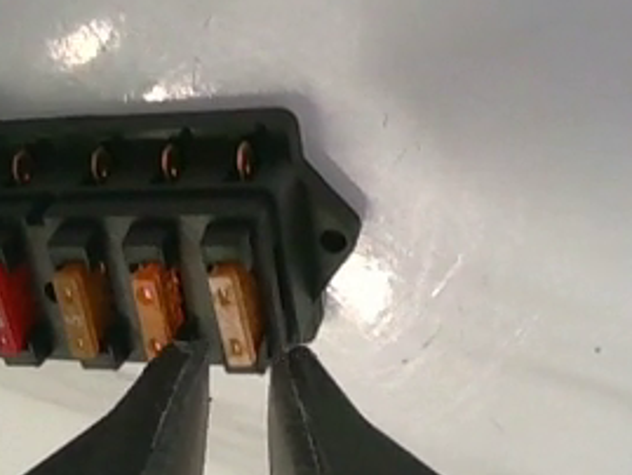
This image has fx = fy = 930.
Question: How far off is the spot at (532, 264) from whoever took this picture? Measure in cm.
Answer: approximately 19.2 cm

Question: Please tell me the depth of the spot at (116, 306) as seen from the camera. Measure in cm.
Answer: approximately 18.3 cm

Question: If you measured from the camera, would the spot at (3, 400) or the spot at (475, 1) be closer?
Answer: the spot at (475, 1)

Question: What's the depth to the spot at (362, 241)? Measure in cm.
Answer: approximately 19.7 cm

Question: Compute the depth of the spot at (485, 382) in camera coordinates. Measure in cm.
Answer: approximately 20.8 cm

Question: Say the depth of the spot at (525, 386). Measure in cm.
Answer: approximately 20.7 cm

